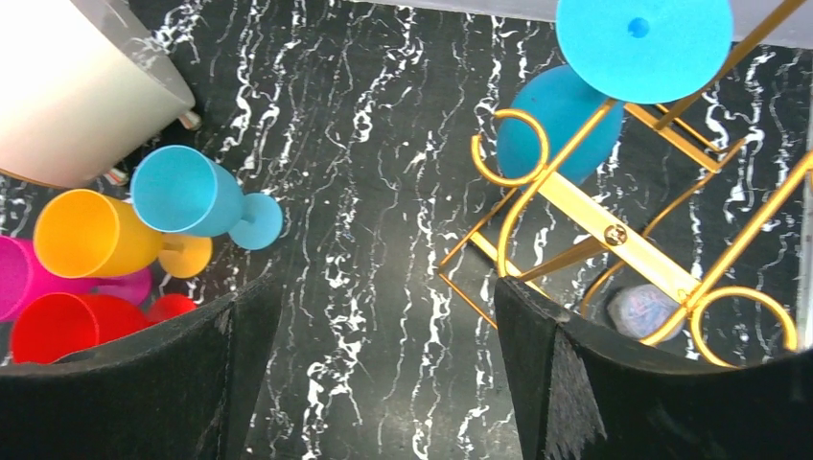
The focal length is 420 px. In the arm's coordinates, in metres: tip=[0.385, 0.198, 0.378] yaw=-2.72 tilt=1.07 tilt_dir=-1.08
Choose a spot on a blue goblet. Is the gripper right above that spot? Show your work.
Blue goblet: at (190, 201)
Spot straight below the gripper: (437, 306)
Error right in the picture ≈ -0.252 m
Error up in the picture ≈ 0.110 m
Picture right, in the arm's axes = (cos(yaw), sin(yaw)) = (cos(-2.72), sin(-2.72)) = (-0.912, -0.409)
Picture up, in the arm's axes = (-sin(yaw), cos(yaw)) = (0.409, -0.912)
Move = error right × picture right + error up × picture up = -0.252 × (-0.912, -0.409) + 0.110 × (0.409, -0.912) = (0.275, 0.003) m
Goal = tip + move = (0.385, 0.198) + (0.275, 0.003) = (0.660, 0.201) m
Distance to move = √(0.275² + 0.003²) = 0.275 m
Lined up (within 0.02 m)? 0.275 ≥ 0.02, so no
